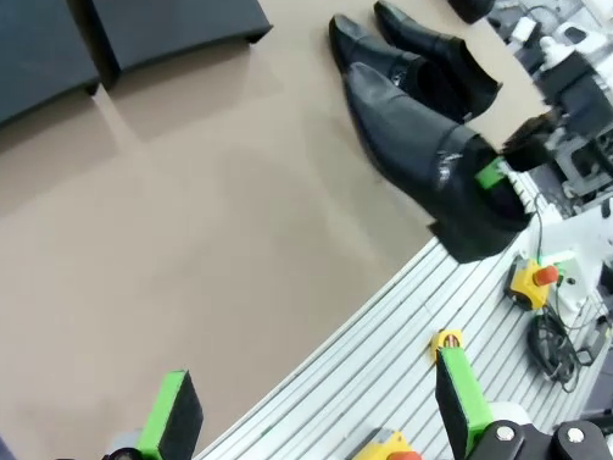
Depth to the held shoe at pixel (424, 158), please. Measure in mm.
456 millimeters
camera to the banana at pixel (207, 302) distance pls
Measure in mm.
Banana not visible
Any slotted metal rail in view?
Yes
